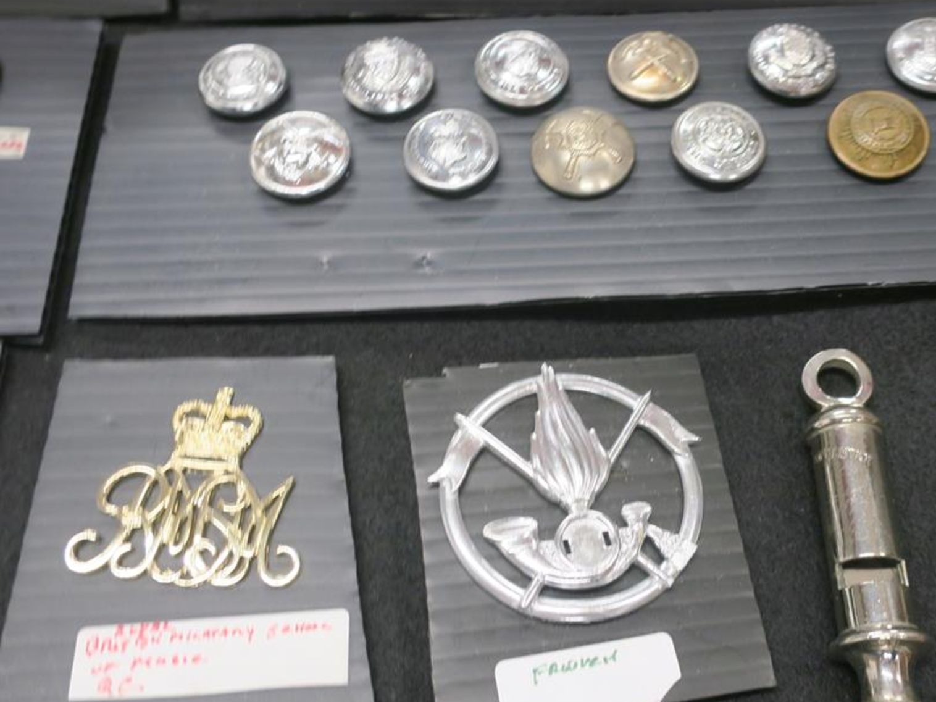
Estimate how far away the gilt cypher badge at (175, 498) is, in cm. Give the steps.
Edge pixels: (63, 557), (301, 557)
Real size ~ 5.2 cm
Apparent size = 301 - 63 = 238 px
Focal length ~ 1280 px
Distance from the camera = focal length * real size / apparent size = 1280 * 5.2 / 238 = 28.0 cm
